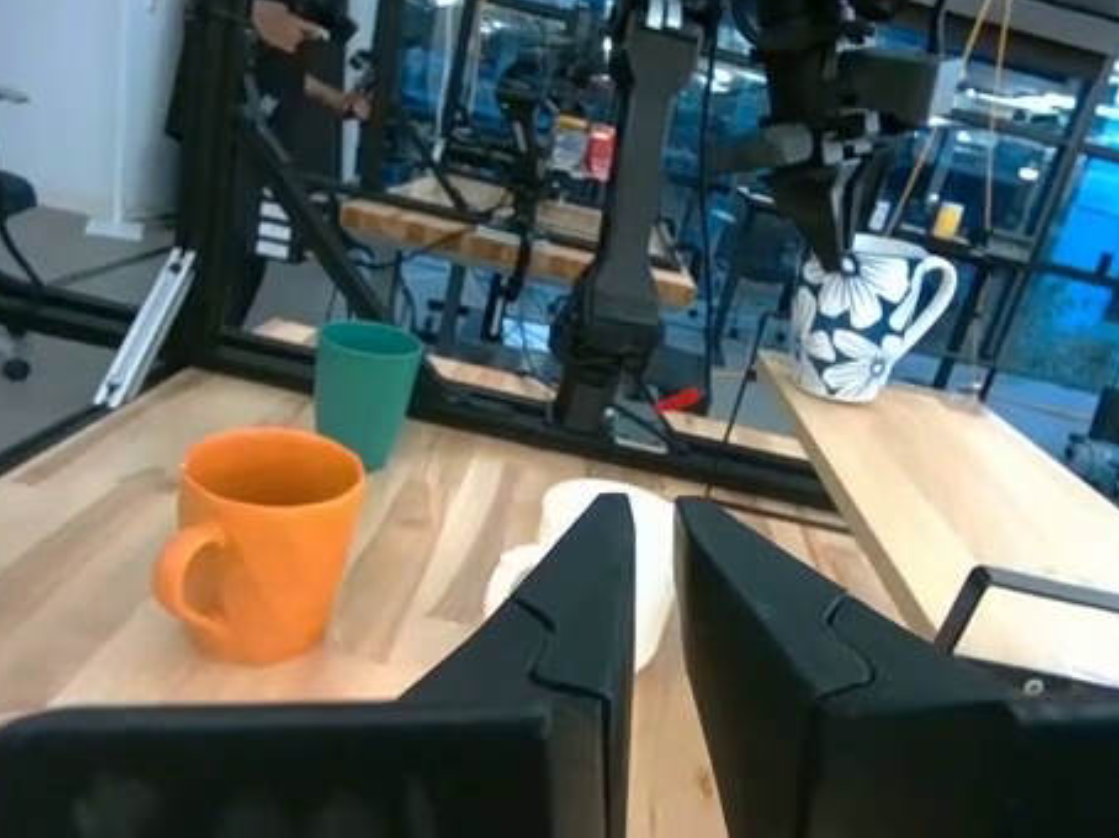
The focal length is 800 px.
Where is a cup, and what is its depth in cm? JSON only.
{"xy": [250, 565], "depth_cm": 37.2}
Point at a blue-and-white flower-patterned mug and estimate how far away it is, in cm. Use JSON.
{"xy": [863, 319], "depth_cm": 53.1}
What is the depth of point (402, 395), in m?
0.606
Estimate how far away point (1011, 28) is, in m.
4.506
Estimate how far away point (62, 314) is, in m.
0.727
